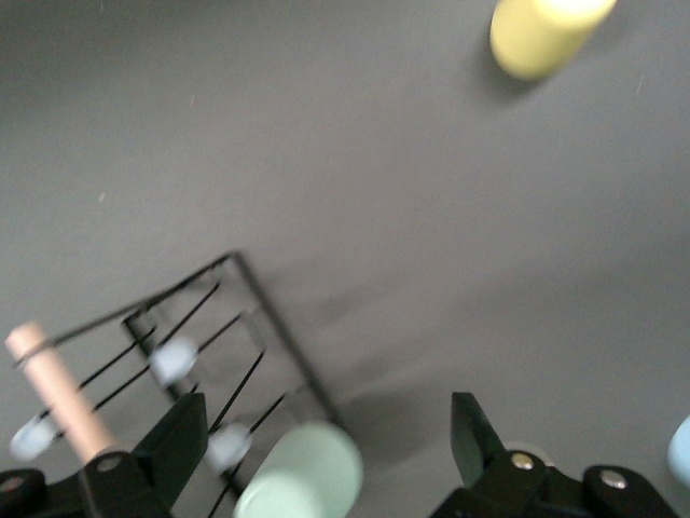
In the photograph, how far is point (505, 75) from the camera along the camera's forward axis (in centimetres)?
35.3

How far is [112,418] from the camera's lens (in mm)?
422

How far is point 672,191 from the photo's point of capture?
35.5cm

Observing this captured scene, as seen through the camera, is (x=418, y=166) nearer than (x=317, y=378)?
Yes

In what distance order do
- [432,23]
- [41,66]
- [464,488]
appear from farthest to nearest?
[41,66], [432,23], [464,488]

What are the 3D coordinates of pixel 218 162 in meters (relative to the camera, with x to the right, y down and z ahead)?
(-0.118, -0.090, 0.380)

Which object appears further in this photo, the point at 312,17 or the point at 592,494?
the point at 312,17

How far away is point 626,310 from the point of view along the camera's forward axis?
0.372m

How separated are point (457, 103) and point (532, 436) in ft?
1.037

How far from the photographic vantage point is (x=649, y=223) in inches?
14.18

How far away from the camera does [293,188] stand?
0.378 m

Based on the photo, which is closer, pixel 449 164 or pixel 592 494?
pixel 592 494

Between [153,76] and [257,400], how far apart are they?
31.8 cm

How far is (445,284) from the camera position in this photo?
381 millimetres

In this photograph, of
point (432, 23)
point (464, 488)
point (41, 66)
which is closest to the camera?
point (464, 488)

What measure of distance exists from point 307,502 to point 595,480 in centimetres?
21.1

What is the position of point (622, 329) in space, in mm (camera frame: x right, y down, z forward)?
(249, 63, 375)

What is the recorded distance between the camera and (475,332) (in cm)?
38.5

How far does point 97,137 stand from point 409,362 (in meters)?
0.358

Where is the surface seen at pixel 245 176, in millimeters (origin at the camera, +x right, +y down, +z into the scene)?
(-93, -77, 380)

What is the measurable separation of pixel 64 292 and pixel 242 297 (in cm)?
18.0

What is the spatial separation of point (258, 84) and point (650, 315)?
0.407 meters

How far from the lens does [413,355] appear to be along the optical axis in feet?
1.286
